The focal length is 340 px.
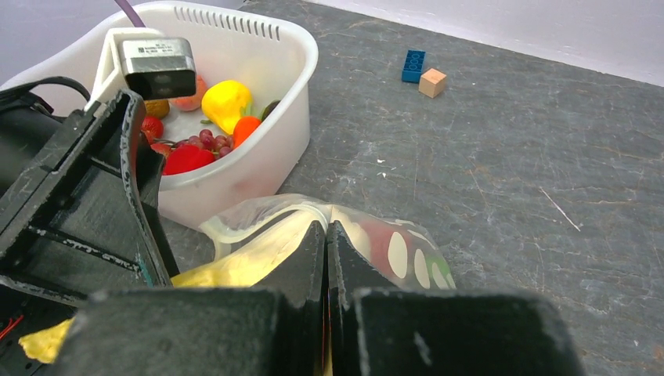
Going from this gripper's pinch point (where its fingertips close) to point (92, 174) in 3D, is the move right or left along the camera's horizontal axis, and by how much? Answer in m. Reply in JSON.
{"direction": "left", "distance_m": 0.115}

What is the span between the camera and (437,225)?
1.356 ft

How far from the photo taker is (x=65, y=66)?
0.45 meters

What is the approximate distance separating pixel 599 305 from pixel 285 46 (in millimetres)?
465

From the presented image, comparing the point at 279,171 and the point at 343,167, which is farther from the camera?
the point at 343,167

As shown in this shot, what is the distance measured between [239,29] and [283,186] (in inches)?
8.79

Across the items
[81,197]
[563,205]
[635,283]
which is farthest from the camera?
[563,205]

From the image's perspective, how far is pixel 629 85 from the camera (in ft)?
1.76

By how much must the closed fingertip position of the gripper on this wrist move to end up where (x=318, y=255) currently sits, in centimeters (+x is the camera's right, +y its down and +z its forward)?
(-0.2, 0.3, -4.8)

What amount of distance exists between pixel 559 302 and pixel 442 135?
10.24 inches

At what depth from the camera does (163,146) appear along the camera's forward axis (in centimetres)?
42.4

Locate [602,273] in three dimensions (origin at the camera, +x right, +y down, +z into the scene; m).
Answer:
(0.296, 0.092, 0.365)

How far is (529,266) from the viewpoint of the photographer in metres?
0.38

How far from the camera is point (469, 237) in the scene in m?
0.40

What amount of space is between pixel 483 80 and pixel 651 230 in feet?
1.03

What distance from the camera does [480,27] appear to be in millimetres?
639

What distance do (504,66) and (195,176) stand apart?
0.55 meters

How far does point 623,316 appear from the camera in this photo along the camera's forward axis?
0.34 metres

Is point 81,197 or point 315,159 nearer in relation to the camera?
point 81,197

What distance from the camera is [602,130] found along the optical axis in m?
0.48

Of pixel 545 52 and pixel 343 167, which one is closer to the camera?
pixel 343 167

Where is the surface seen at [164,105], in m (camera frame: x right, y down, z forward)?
(-0.265, -0.134, 0.537)

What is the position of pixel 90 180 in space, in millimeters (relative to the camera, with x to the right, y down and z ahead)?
(-118, -4, 165)

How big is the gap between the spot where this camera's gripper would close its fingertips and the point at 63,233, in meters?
0.12

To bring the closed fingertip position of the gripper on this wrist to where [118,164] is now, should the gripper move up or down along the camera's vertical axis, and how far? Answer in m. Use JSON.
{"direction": "up", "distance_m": 0.029}

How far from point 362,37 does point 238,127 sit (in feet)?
1.21

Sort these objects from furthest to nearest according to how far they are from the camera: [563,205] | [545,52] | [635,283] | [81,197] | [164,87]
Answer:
[545,52]
[563,205]
[635,283]
[164,87]
[81,197]
